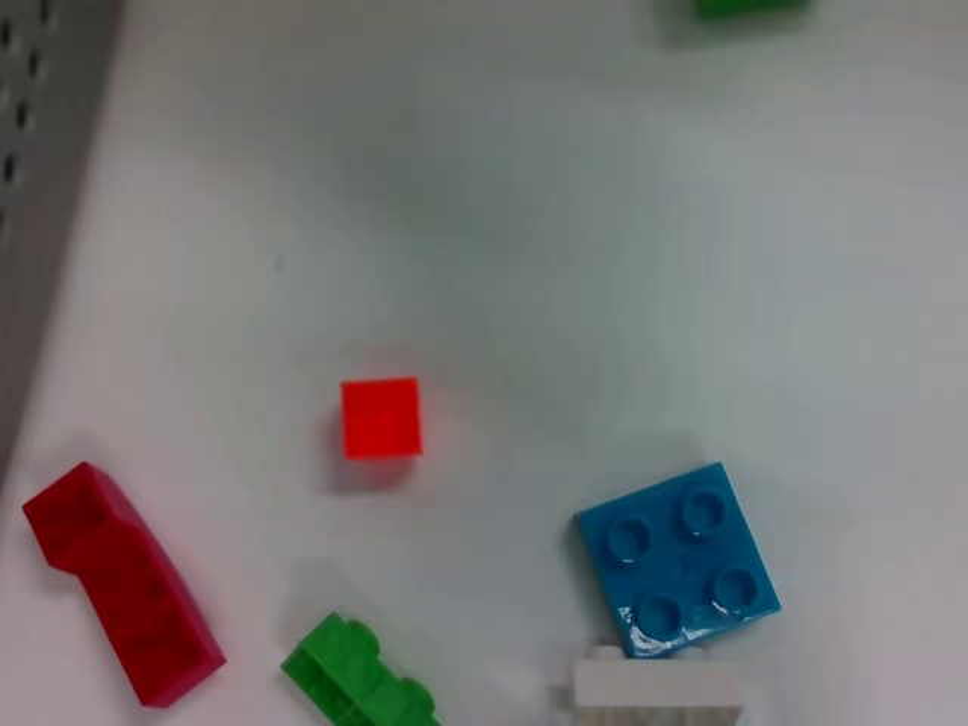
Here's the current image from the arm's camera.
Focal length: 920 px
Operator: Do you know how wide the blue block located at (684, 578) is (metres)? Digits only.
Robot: 0.032
